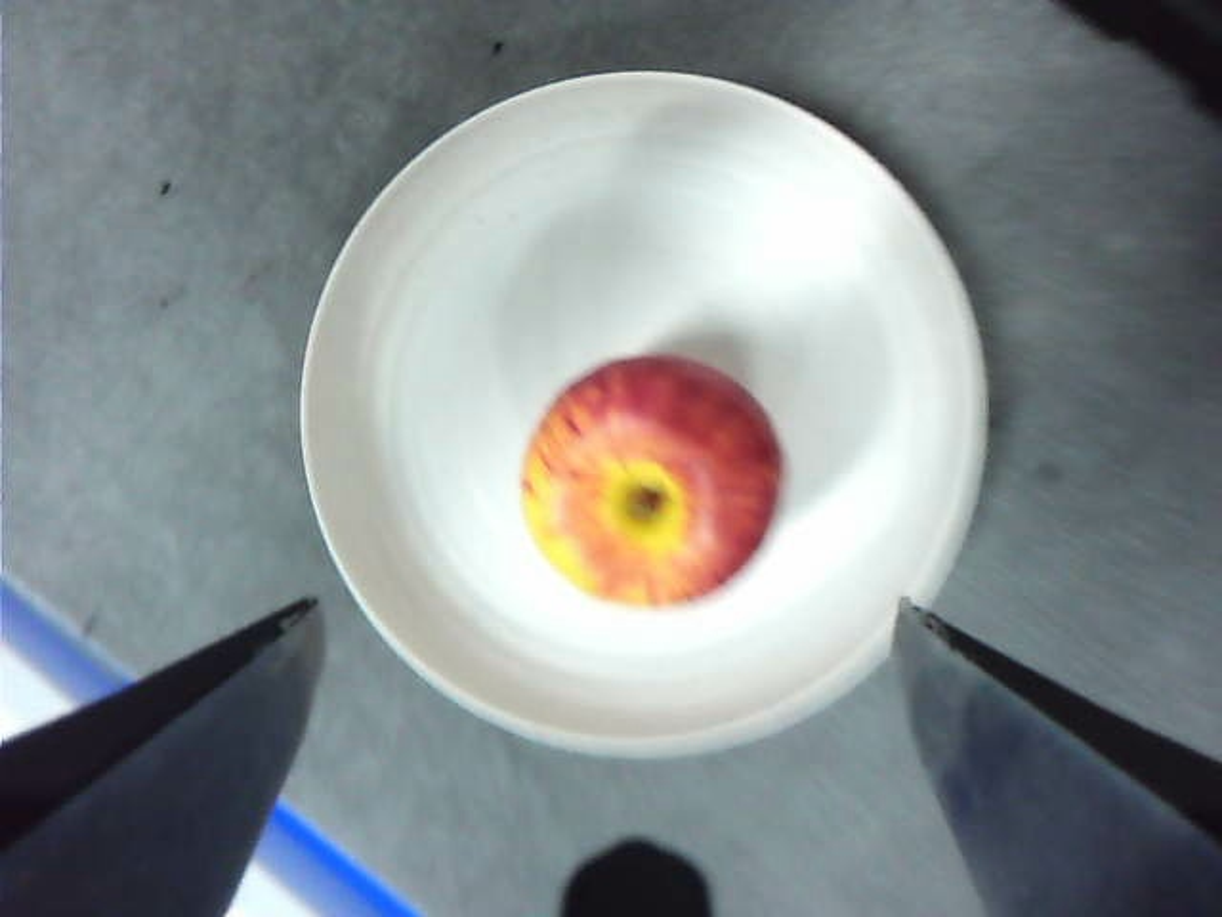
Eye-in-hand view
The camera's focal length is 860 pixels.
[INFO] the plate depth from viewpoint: 10.5 inches
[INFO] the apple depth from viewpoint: 8.3 inches
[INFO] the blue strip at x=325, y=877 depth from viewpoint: 12.3 inches
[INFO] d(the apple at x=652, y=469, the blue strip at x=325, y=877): 8.4 inches
